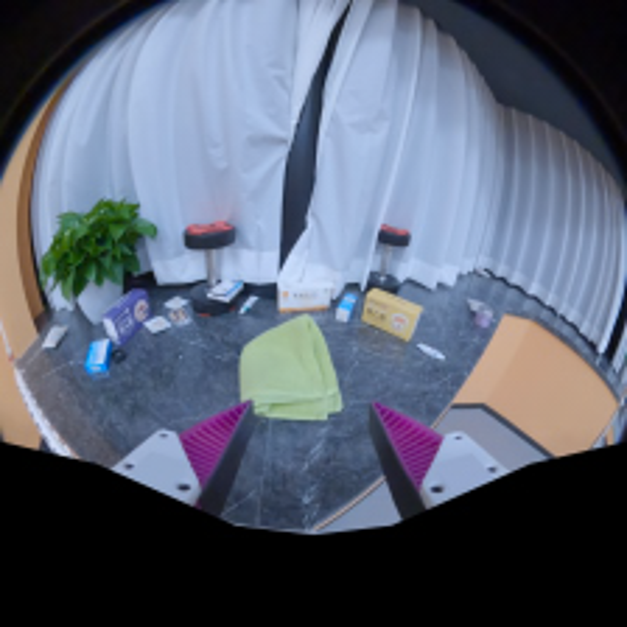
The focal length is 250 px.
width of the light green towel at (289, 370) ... 18.7 centimetres
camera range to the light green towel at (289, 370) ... 48.1 centimetres
